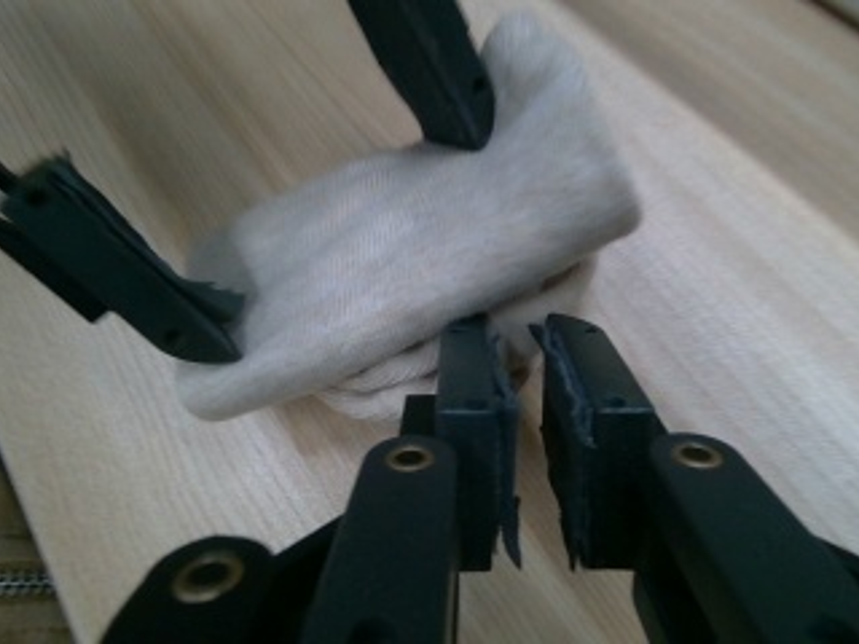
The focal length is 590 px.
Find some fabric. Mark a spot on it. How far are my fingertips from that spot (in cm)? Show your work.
Where the fingertips would meet: at (512, 355), depth ≈ 11.2 cm
Fabric: at (441, 234), depth ≈ 10.0 cm
Forward = object depth - fingertip depth = 10.0 - 11.2 = -1.2 cm
Right of the fingertips ≈ -1.3 cm
Down from the fingertips ≈ -2.1 cm
Straight-line distance = √(forward² + right² + down²) = √((-1.2)² + (-1.3)² + (-2.1)²) = 2.7 cm
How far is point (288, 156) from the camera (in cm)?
15.1
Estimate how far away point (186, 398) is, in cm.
10.3
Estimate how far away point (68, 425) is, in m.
0.131
